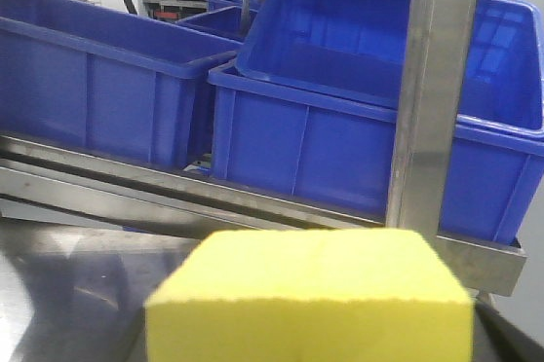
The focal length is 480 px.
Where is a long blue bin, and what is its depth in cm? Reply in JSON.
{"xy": [98, 80], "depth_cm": 67.6}
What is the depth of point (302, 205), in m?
0.668
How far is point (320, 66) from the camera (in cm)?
88.9
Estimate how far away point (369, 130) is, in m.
0.644
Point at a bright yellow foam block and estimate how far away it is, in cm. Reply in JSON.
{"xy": [310, 343], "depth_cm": 7.6}
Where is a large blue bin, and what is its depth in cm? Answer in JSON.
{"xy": [332, 43], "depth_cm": 90.7}
